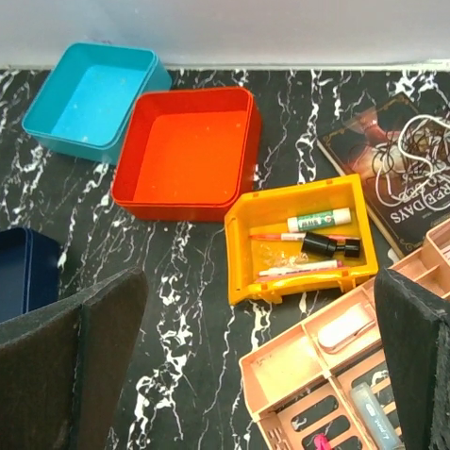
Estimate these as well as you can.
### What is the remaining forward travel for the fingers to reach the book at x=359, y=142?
366 mm

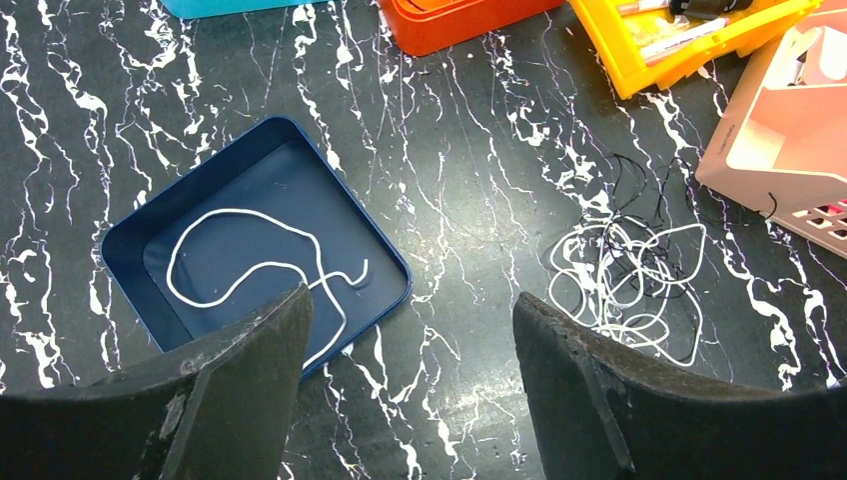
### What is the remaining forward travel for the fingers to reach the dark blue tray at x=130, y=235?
150 mm

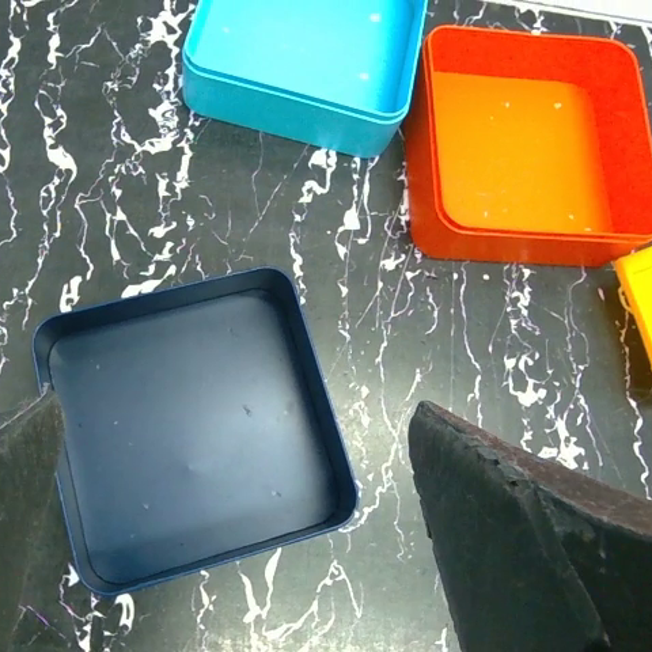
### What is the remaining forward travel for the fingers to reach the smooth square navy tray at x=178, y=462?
119 mm

